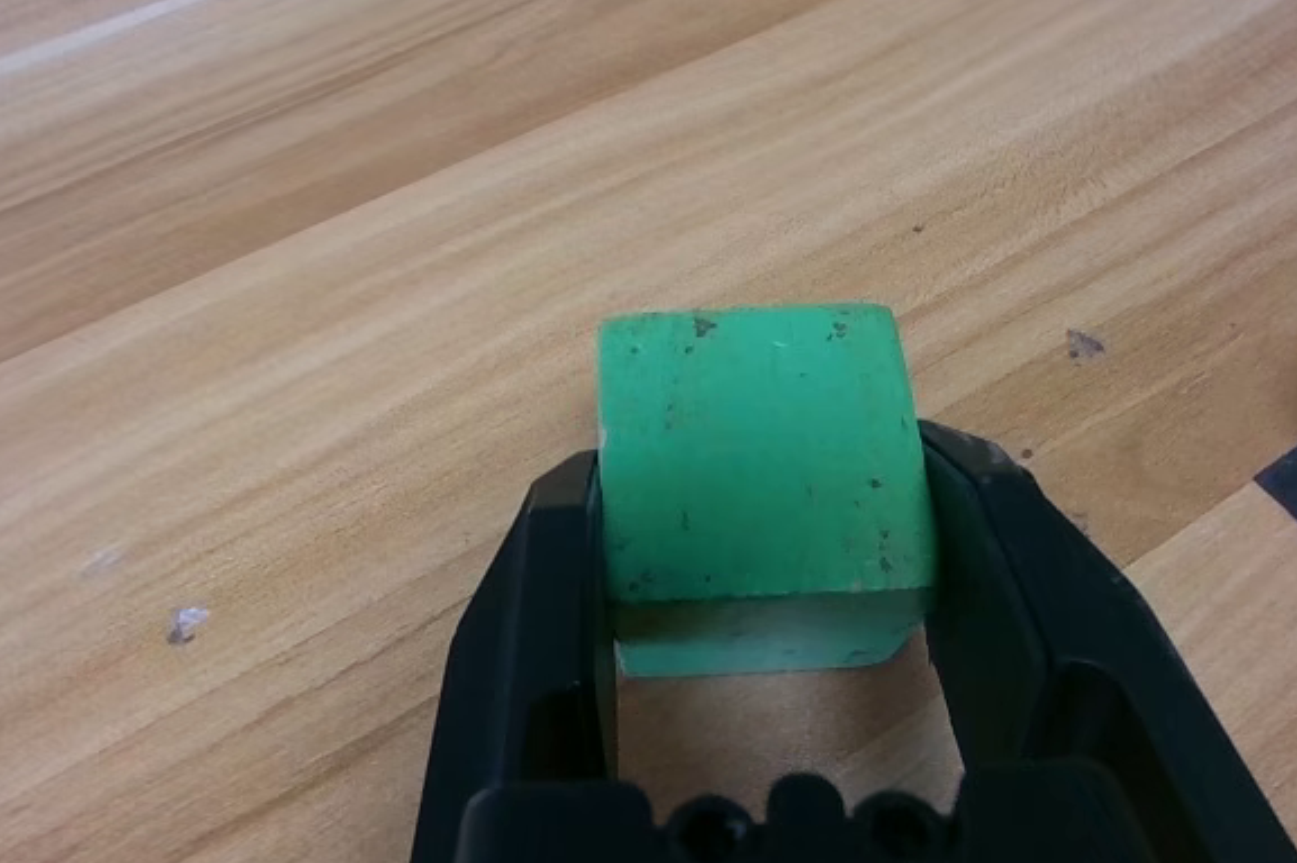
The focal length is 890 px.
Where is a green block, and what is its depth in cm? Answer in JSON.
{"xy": [760, 450], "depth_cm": 10.8}
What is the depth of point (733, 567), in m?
0.102
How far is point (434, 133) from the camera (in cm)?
18.5
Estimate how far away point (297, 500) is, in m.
0.143
